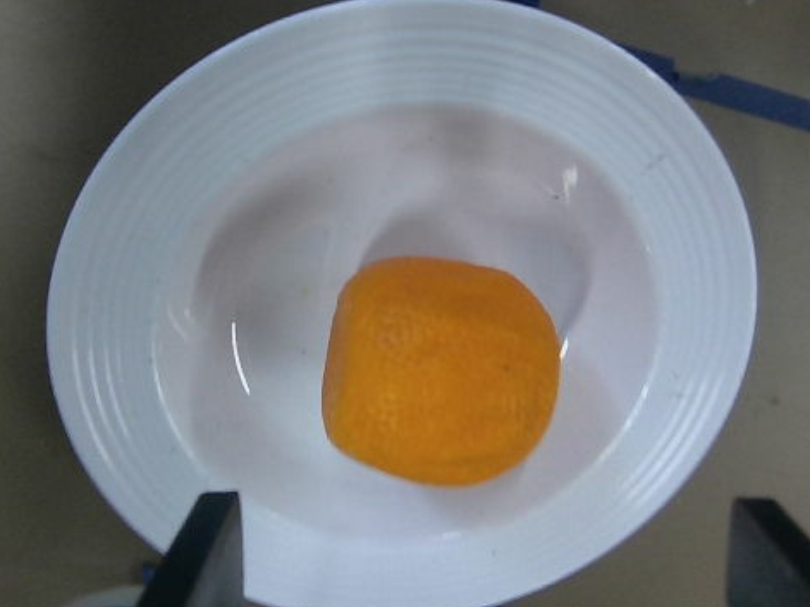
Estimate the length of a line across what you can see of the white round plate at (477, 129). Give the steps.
Physical size ≈ 22.5 cm
Edges: (50, 307), (754, 307)
Size in pixels = 754 - 50 = 704 px
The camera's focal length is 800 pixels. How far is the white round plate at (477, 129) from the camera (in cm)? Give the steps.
Distance = focal length × physical size / size in pixels = 800 × 22.5 / 704 = 25.6 cm
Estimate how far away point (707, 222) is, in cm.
26.0
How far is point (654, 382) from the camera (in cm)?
27.4
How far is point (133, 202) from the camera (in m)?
0.23
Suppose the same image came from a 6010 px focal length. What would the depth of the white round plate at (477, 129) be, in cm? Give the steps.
Distance = focal length × physical size / size in pixels = 6010 × 22.5 / 704 = 192.1 cm
